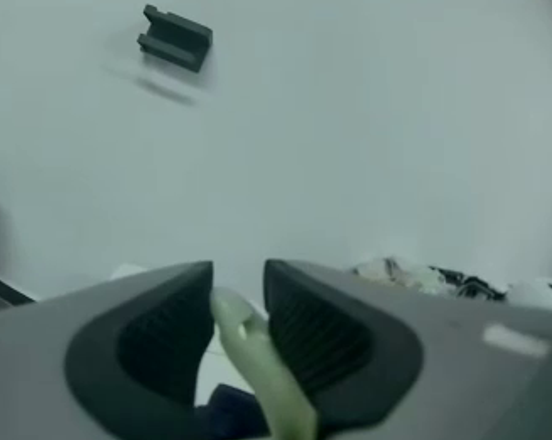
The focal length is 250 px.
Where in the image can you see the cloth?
[233, 420]

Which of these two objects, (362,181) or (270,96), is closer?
(270,96)

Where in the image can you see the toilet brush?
(259,381)

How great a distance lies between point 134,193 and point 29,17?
2.080ft

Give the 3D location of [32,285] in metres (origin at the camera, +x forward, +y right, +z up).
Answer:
(0.689, -0.821, -0.300)

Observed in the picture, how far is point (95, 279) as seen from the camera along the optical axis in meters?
0.725

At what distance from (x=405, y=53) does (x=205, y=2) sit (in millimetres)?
648

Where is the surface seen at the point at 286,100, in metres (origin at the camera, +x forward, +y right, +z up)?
(0.642, 0.035, 0.322)

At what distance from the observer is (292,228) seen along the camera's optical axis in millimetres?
797

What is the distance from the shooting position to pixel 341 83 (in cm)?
65.8

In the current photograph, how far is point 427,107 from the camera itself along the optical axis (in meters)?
0.755

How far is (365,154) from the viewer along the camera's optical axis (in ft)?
2.493

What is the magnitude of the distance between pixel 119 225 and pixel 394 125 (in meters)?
0.896

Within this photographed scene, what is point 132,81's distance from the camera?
1.726 feet

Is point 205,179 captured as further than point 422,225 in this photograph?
No

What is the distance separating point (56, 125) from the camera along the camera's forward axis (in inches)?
20.35

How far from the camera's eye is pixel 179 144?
24.53 inches

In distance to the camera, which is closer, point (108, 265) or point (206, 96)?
point (206, 96)

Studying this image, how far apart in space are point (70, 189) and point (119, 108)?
0.289 meters
